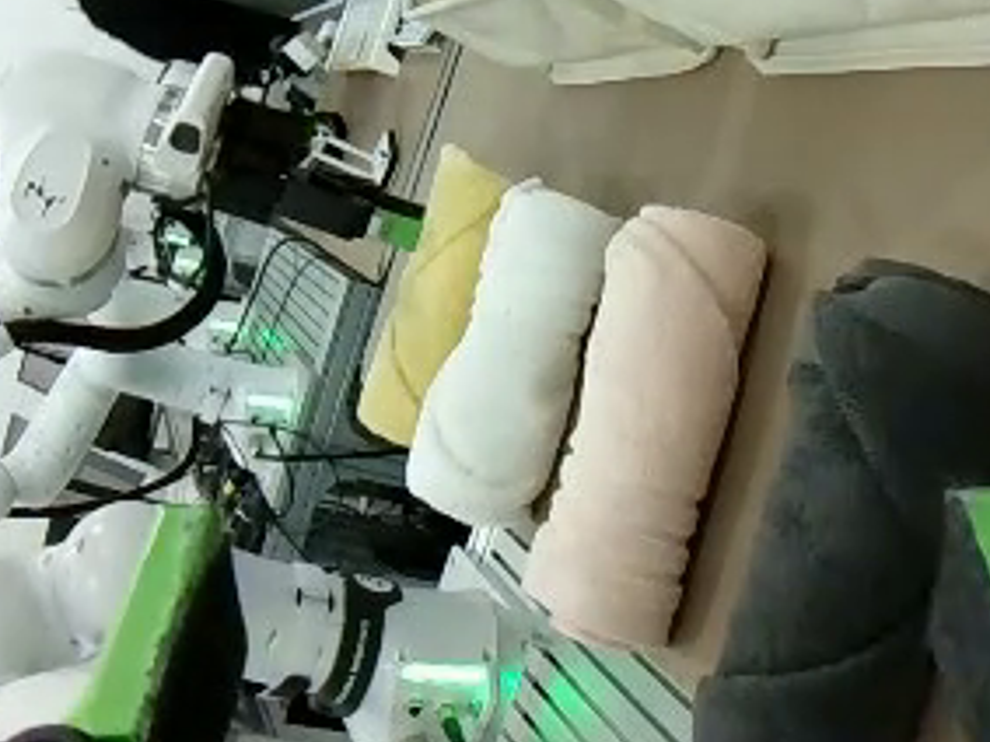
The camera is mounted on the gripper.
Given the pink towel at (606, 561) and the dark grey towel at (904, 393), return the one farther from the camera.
pink towel
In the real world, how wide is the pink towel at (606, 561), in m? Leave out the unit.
0.070
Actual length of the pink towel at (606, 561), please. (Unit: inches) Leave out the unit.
8.3
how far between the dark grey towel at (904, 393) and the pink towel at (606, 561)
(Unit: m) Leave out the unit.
0.225
